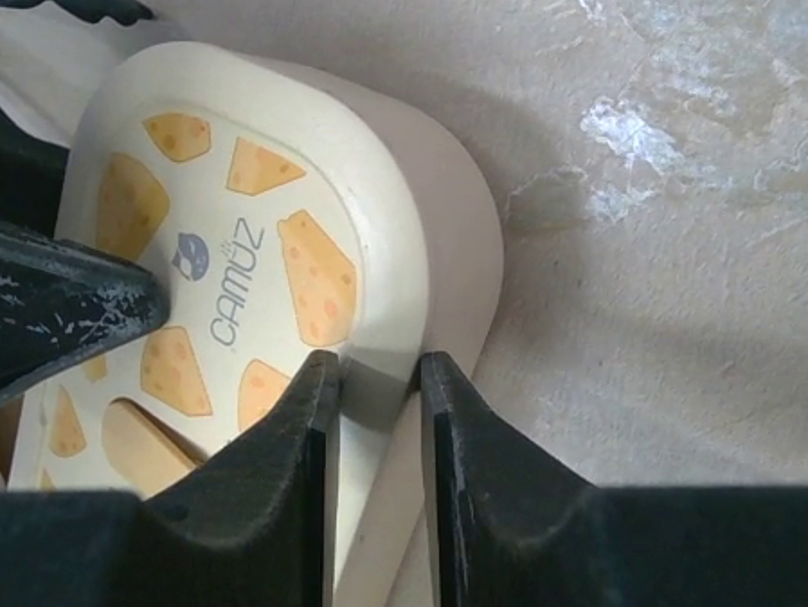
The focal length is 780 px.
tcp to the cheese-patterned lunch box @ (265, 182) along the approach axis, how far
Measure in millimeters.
Estimated 33 millimeters.

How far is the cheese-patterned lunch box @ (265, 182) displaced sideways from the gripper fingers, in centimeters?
Should be 2.3 centimeters to the left.

